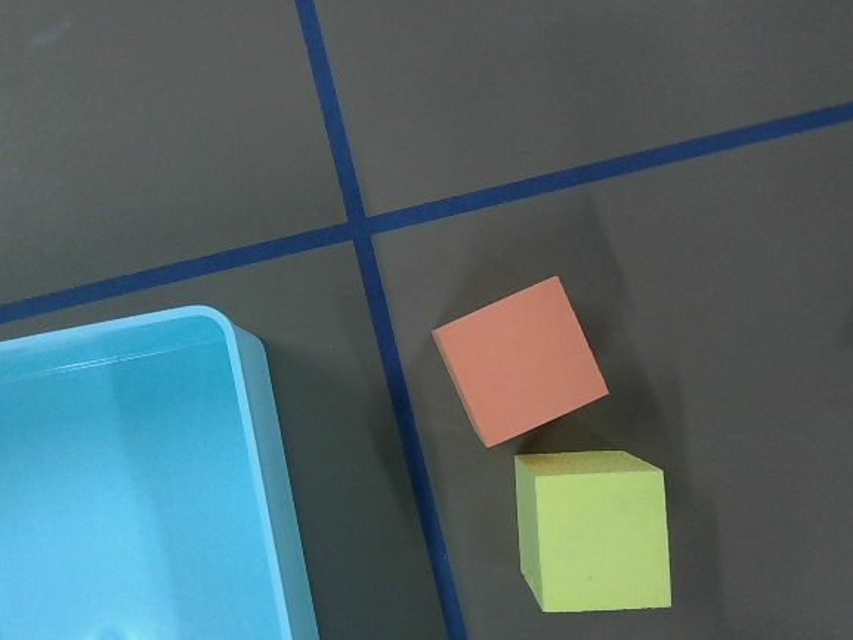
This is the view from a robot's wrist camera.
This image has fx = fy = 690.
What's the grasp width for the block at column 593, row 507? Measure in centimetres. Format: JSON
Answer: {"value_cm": 7.2}
